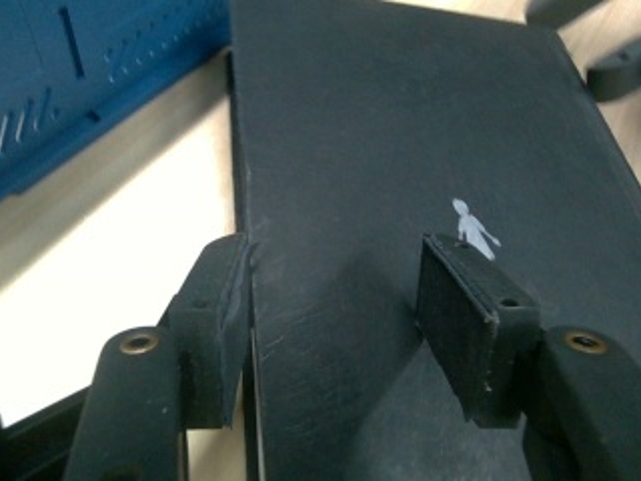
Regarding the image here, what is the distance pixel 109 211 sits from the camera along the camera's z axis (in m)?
0.14

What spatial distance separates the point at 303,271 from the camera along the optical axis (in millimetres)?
100

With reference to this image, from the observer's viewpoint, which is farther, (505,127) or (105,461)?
(505,127)

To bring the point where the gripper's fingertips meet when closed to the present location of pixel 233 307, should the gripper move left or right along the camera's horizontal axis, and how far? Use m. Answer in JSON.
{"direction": "left", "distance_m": 0.019}

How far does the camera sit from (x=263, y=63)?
149mm

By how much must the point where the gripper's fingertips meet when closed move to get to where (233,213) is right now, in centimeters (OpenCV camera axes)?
(-3.4, -1.7, 4.0)

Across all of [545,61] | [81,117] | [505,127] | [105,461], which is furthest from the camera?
[545,61]

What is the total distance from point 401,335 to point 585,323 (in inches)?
2.00

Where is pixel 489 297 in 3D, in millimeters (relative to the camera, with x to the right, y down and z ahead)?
(28, 9, 73)

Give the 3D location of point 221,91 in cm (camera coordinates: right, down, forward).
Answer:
(-4.1, -6.2, 17.7)

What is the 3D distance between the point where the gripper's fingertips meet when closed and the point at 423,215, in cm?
3.1

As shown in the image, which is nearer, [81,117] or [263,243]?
[263,243]

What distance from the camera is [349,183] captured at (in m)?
0.12

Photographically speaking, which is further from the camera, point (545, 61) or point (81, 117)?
point (545, 61)

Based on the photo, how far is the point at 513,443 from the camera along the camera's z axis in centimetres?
8.8

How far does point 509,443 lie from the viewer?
0.289 ft

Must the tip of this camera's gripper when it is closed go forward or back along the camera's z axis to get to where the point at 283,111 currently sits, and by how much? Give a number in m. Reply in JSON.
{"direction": "forward", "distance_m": 0.021}

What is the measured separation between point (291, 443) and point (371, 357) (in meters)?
0.02

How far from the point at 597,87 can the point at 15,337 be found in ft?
0.74

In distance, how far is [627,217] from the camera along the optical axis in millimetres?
149

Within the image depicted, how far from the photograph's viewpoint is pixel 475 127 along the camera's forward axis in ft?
0.53

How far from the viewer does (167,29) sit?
155 mm

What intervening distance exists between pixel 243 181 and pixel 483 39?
13.4 cm

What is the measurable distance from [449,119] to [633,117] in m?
0.16

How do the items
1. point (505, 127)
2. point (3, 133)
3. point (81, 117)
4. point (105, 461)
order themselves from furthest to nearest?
point (505, 127), point (81, 117), point (3, 133), point (105, 461)

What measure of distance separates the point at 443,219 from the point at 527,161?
0.06 meters

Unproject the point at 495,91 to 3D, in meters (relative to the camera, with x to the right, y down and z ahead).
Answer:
(0.069, -0.059, 0.175)
